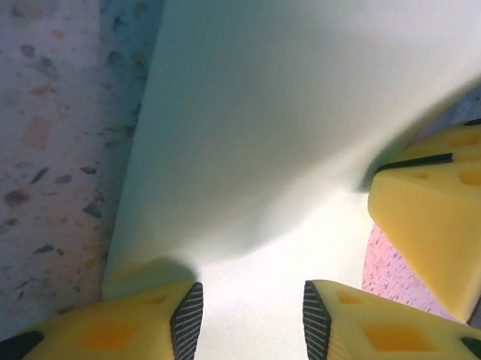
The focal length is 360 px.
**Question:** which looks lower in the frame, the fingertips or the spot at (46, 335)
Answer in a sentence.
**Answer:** In the frame, the spot at (46, 335) appears lower than the fingertips.

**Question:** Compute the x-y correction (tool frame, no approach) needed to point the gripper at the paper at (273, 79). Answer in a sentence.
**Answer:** Jog 0.4 cm to the right and 5.4 cm up.

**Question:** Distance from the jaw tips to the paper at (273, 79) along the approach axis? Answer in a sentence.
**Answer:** It's 0.7 cm.

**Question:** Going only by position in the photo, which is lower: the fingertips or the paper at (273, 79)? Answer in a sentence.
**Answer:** The fingertips are lower in the photo.

